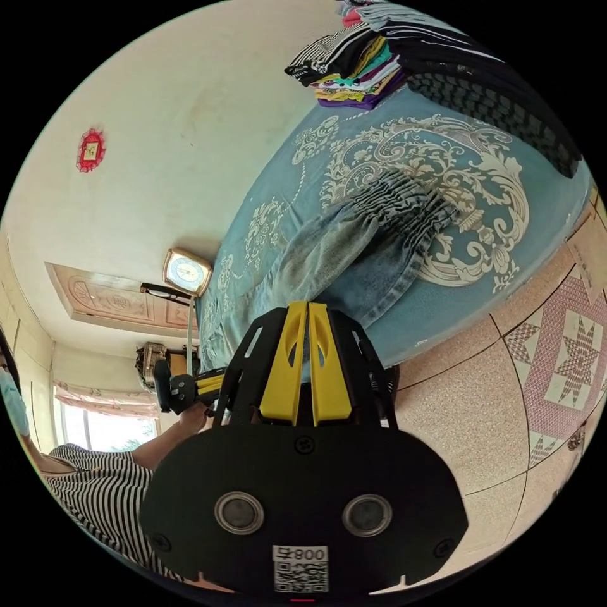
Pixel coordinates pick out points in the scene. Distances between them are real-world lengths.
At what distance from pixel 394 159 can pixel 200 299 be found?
1.440m

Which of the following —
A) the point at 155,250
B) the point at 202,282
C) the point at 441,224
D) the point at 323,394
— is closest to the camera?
the point at 323,394

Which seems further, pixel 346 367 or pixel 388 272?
pixel 388 272

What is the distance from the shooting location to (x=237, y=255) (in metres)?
0.736

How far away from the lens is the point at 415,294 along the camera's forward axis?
198 mm

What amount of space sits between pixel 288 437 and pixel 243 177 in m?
1.021

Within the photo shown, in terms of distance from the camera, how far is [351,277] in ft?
0.810

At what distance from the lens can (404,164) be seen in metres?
0.211

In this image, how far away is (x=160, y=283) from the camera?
113.4 centimetres

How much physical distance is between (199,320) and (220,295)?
503 mm

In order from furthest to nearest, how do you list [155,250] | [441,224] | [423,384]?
[155,250]
[423,384]
[441,224]

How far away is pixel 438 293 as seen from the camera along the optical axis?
18.2 centimetres

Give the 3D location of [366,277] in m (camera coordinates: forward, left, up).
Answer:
(0.231, -0.081, 0.042)

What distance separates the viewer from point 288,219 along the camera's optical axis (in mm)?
455

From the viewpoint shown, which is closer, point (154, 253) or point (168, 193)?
point (168, 193)

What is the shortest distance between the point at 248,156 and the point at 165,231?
2.122 ft

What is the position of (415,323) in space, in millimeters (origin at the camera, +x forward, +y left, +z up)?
(212, -145, -20)

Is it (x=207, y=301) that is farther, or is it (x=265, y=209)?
(x=207, y=301)

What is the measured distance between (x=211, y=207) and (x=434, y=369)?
1.307m

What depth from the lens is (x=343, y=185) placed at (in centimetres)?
31.5

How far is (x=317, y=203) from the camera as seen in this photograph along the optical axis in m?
0.370

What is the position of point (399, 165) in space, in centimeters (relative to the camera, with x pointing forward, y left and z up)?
(22.0, -15.9, 24.5)

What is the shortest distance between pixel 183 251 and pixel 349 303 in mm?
1156
